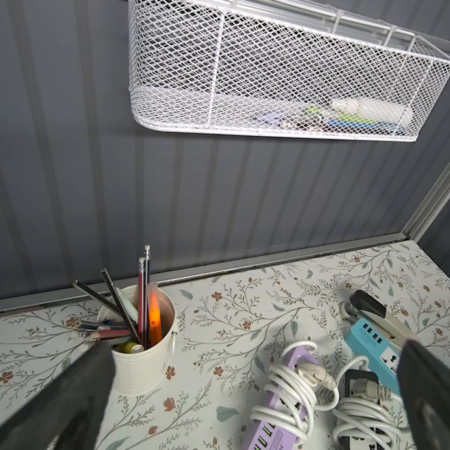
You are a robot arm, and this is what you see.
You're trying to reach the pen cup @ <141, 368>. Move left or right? Left
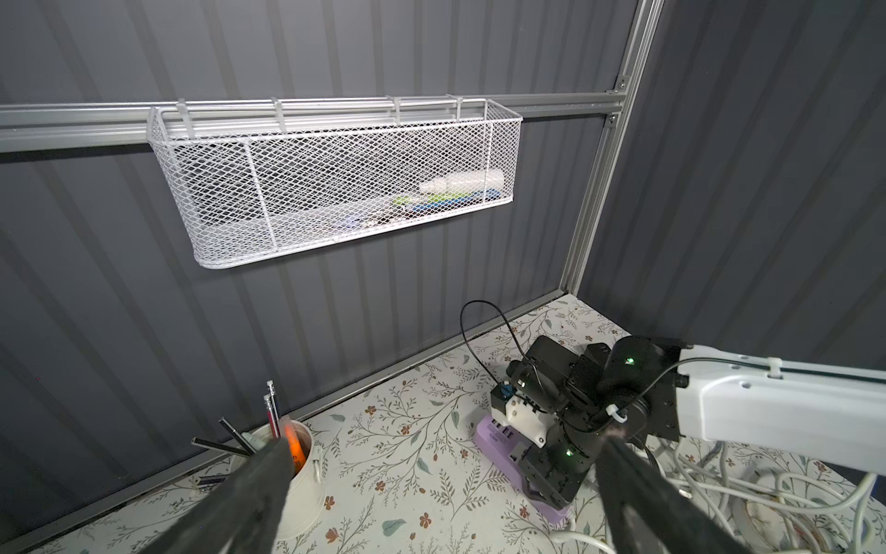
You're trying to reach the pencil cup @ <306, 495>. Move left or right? Left
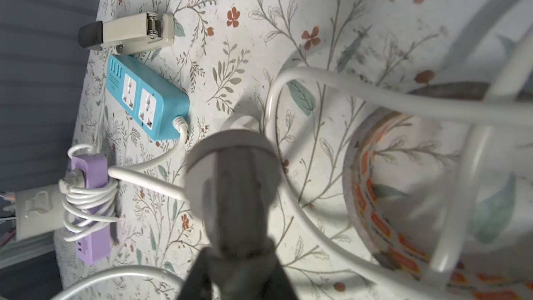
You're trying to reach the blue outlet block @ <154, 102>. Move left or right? Left
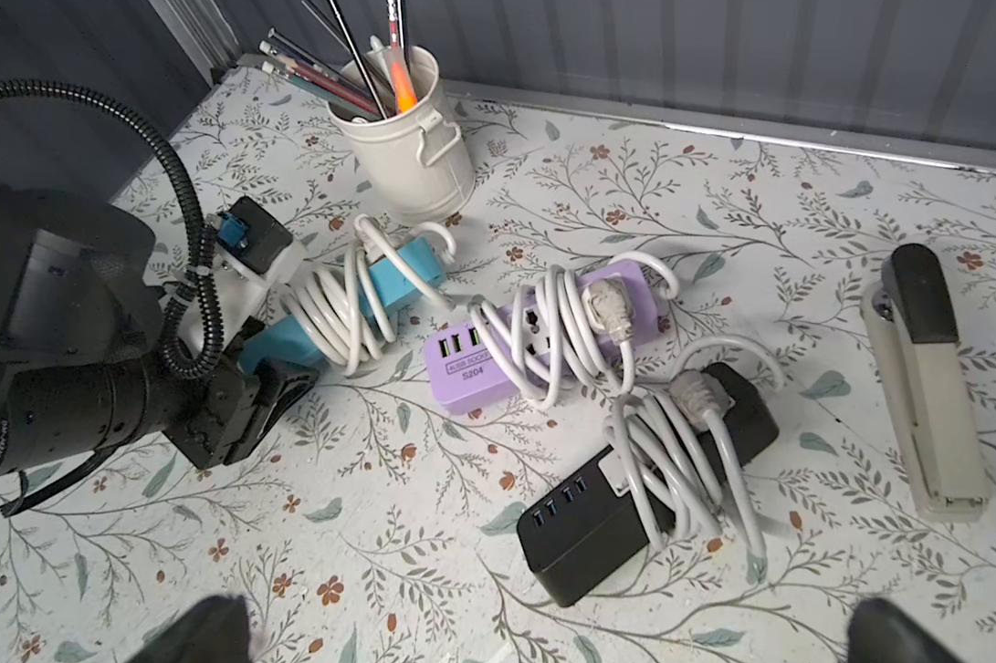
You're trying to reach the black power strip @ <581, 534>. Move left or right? Right
